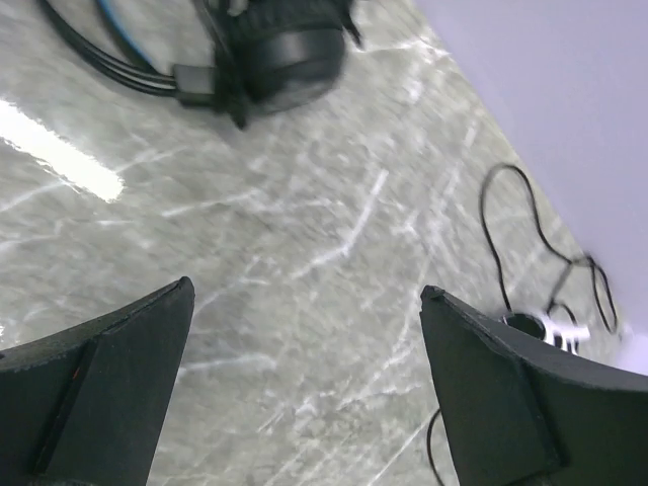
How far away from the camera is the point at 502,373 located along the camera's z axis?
0.274 feet

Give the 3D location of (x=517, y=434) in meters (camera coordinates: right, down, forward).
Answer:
(0.038, 0.037, 0.077)

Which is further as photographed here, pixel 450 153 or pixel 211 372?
pixel 450 153

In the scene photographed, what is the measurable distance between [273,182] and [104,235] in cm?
14.3

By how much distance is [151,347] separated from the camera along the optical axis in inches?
4.49

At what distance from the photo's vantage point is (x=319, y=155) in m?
0.378

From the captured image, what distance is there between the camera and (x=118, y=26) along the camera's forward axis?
0.276 m

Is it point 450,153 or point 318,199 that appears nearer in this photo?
point 318,199

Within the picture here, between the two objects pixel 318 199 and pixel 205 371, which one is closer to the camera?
pixel 205 371

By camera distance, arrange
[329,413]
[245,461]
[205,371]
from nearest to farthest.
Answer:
1. [205,371]
2. [245,461]
3. [329,413]

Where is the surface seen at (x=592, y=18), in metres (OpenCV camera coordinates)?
(0.241, -0.202, 0.350)

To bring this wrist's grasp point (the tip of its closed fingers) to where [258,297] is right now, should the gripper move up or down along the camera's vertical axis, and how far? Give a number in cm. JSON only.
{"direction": "down", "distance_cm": 2.9}

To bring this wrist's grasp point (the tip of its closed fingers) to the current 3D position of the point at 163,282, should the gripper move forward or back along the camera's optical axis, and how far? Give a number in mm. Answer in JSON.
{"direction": "forward", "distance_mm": 164}

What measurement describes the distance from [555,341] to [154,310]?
47.6 centimetres

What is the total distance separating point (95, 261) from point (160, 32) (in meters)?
0.179

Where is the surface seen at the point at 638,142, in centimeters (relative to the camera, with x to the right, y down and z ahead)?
(34.8, -11.4, 43.2)

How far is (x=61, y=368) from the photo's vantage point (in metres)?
0.075

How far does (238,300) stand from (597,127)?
433mm

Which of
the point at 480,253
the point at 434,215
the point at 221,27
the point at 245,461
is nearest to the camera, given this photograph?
the point at 221,27

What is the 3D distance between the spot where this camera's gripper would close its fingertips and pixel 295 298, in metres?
0.230

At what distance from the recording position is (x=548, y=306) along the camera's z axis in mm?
611

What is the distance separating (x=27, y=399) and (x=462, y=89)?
1.669ft

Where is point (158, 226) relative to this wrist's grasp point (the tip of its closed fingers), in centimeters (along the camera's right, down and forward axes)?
(-12.2, -3.3, 15.8)

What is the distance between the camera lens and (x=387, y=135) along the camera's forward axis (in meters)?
0.419

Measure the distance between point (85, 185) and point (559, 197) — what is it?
595 millimetres

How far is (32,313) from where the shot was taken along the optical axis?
27.0cm

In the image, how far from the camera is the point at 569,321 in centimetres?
63.1
